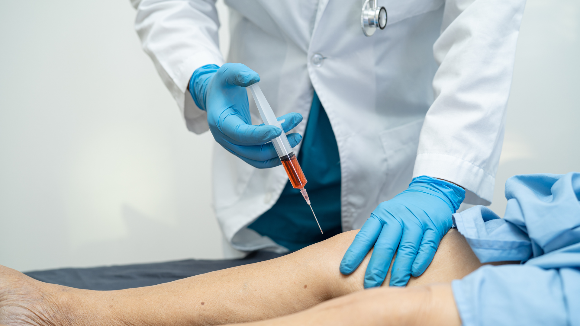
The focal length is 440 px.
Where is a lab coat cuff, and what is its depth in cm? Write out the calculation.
Position in the image: (457, 176)
Edges: (417, 156), (493, 192)
Span in the image = √((493 − 417)² + (192 − 156)²) = 84 px
Physical span ≈ 10.1 cm
Depth = focal length × physical span / span in the image = 440 × 10.1 / 84 = 52.9 cm
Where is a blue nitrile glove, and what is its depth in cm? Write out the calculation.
Position in the image: (404, 232)
Edges: (344, 274), (454, 184)
Span in the image = √((454 − 344)² + (274 − 184)²) = 142 px
Physical span ≈ 14.8 cm
Depth = focal length × physical span / span in the image = 440 × 14.8 / 142 = 45.9 cm
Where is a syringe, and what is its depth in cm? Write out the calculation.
Position in the image: (282, 147)
Edges: (253, 84), (323, 232)
Span in the image = √((323 − 253)² + (232 − 84)²) = 164 px
Physical span ≈ 19.3 cm
Depth = focal length × physical span / span in the image = 440 × 19.3 / 164 = 51.8 cm
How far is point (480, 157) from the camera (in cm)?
52.7
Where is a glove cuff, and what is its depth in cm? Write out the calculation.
Position in the image: (442, 189)
Edges: (413, 177), (464, 199)
Span in the image = √((464 − 413)² + (199 − 177)²) = 56 px
Physical span ≈ 6.5 cm
Depth = focal length × physical span / span in the image = 440 × 6.5 / 56 = 51.1 cm
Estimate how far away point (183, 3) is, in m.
0.702
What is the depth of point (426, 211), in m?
0.468
